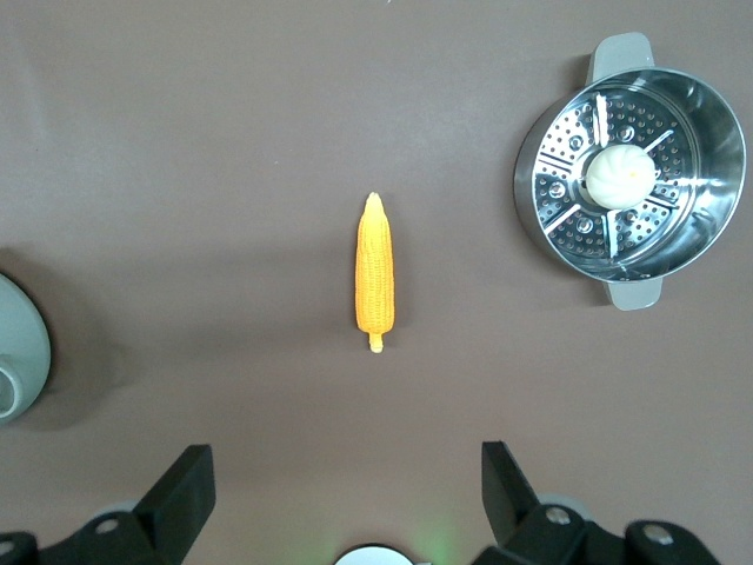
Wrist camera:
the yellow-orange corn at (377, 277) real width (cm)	4.9
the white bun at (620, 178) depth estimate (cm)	53.8
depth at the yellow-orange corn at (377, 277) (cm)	57.1
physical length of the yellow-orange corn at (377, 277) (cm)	21.1
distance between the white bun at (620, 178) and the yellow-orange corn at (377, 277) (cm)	31.5
